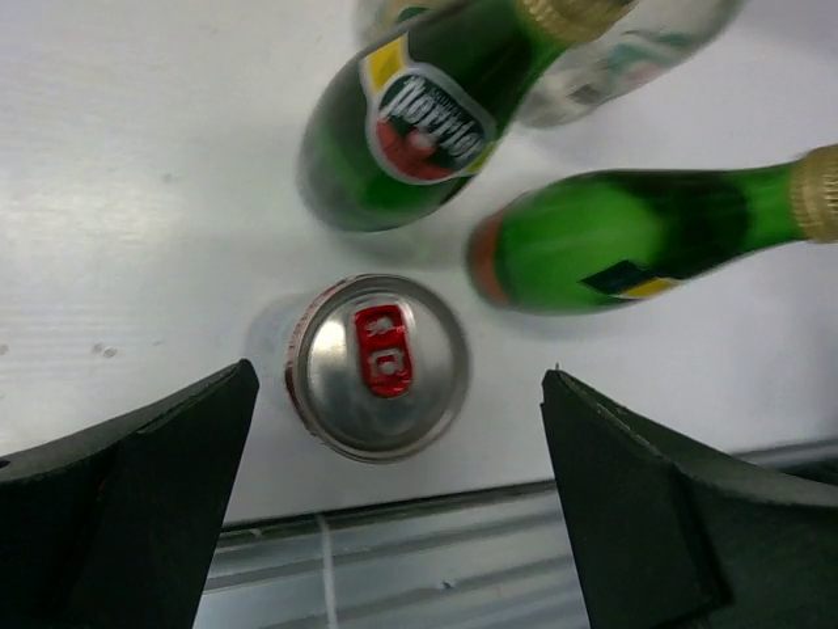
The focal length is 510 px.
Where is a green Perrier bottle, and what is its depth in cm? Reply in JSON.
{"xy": [409, 121], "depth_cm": 15.8}
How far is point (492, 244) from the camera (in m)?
0.265
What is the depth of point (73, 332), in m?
0.222
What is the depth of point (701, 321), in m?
0.378
